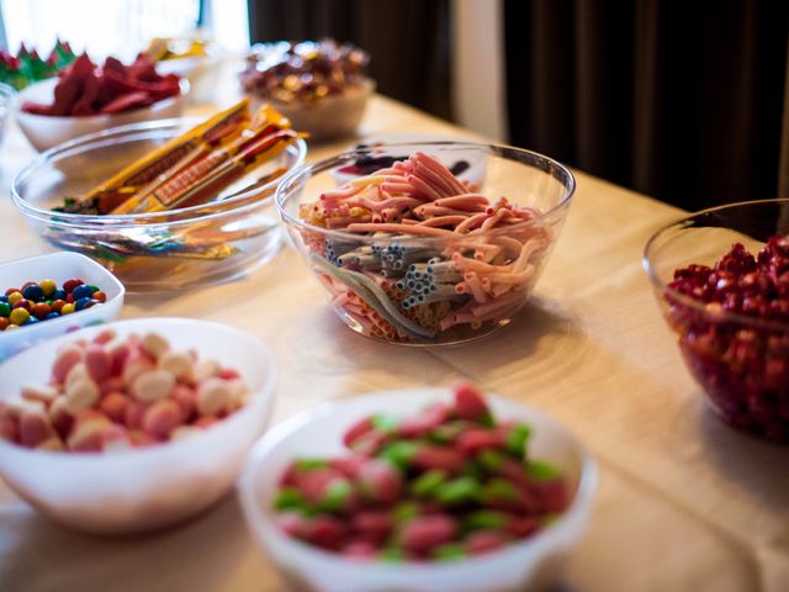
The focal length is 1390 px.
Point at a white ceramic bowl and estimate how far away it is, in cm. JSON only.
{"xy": [88, 123], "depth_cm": 124.5}
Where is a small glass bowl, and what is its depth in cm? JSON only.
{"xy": [159, 232], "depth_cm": 101.0}
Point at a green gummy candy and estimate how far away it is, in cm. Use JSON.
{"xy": [485, 519], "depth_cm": 68.1}
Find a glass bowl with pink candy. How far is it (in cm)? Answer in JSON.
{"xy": [429, 236], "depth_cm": 90.2}
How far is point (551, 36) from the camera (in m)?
1.62
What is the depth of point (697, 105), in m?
1.44
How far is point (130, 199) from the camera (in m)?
1.07
